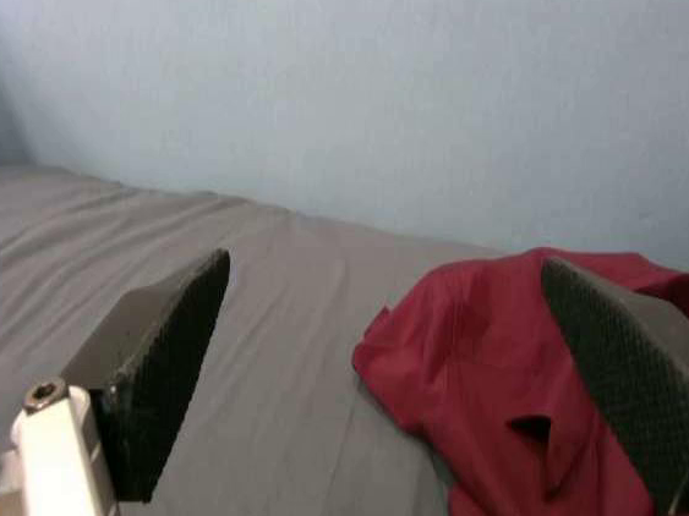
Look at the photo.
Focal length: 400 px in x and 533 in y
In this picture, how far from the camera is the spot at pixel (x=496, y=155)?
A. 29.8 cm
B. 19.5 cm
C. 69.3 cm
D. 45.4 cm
C.

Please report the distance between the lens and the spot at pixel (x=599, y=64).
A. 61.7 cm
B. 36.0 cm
A.

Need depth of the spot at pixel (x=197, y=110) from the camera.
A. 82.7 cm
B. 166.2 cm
A.

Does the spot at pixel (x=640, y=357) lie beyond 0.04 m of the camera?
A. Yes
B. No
A.

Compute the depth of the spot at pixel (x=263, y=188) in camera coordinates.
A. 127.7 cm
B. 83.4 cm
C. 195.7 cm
B.

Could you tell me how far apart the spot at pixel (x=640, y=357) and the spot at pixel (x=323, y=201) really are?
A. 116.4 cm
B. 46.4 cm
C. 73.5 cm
C.

